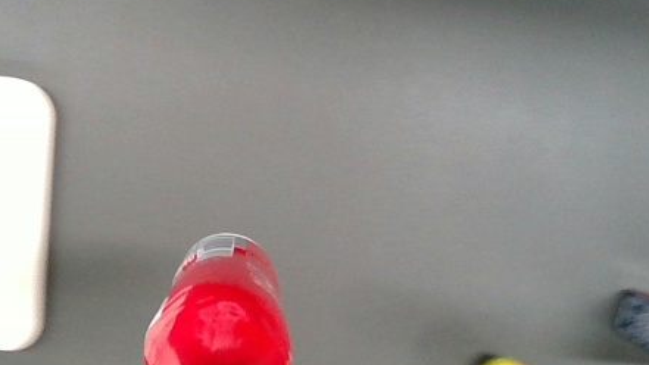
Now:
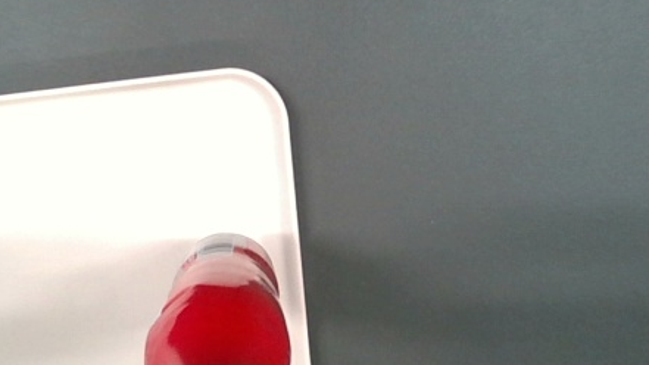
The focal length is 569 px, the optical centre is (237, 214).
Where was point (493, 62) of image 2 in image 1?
[139, 111]
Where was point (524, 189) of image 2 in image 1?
[148, 196]
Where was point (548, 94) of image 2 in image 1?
[170, 139]
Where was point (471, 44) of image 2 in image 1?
[127, 97]
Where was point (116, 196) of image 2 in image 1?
out of view
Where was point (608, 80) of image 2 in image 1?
[207, 138]
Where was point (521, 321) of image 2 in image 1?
[137, 283]
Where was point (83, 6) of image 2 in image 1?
out of view
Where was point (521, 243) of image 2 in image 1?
[143, 231]
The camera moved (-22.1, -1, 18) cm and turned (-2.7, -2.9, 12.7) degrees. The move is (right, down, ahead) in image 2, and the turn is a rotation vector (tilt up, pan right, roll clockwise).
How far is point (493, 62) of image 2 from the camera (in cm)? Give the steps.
Match in image 1: (139, 111)
Lens distortion: small
Without the rotation = (139, 111) rotated by (2.7, 2.9, -12.7) degrees = (144, 105)
Disparity in x = 144 - 493 = -349 px
Pixels from centre = 144 - 237 = -93 px
Depth = (focal length * move right - pixels from centre * move ahead) / disparity = (569 * (-22.1) - (-93) * 18) / (-349) = (-12574.9 - (-1674)) / (-349) = -10900.9 / (-349) = 31.2 cm
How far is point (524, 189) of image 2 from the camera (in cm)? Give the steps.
Match in image 1: (148, 196)
Lens distortion: small
Without the rotation = (148, 196) rotated by (2.7, 2.9, -12.7) degrees = (172, 186)
Disparity in x = 172 - 524 = -352 px
Pixels from centre = 172 - 237 = -65 px
Depth = (focal length * move right - pixels from centre * move ahead) / disparity = (569 * (-22.1) - (-65) * 18) / (-352) = (-12574.9 - (-1170)) / (-352) = -11404.9 / (-352) = 32.4 cm
